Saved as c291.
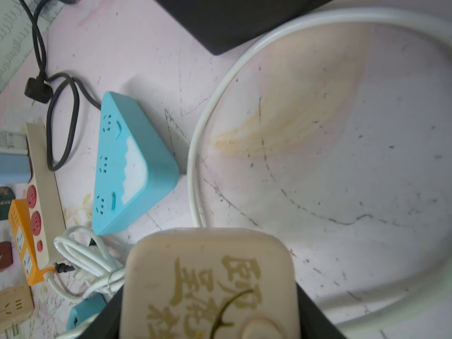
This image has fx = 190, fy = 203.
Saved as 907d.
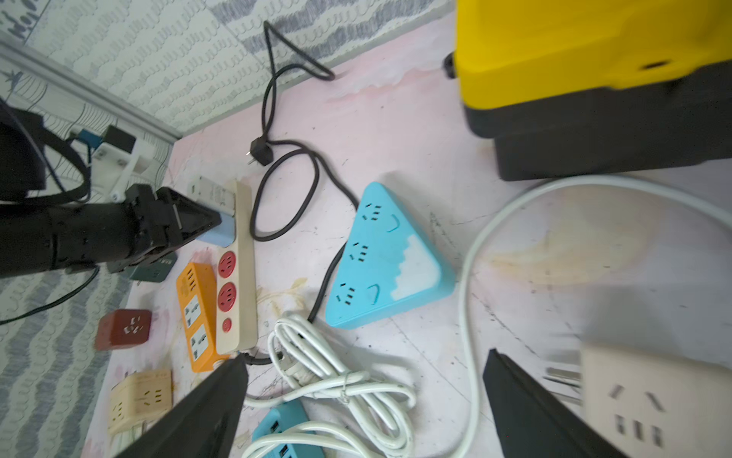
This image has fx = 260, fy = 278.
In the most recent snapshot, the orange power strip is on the left.
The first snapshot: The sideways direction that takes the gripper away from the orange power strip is right.
